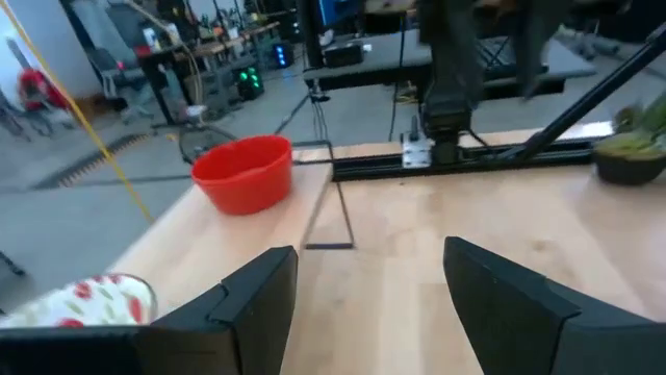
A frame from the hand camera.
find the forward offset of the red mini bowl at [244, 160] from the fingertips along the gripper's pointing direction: 32.8 centimetres.
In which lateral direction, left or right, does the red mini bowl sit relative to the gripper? Left.
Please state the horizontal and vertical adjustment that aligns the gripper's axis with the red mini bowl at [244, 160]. 13.1 centimetres left, 5.7 centimetres down.
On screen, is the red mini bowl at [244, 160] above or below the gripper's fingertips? Above.
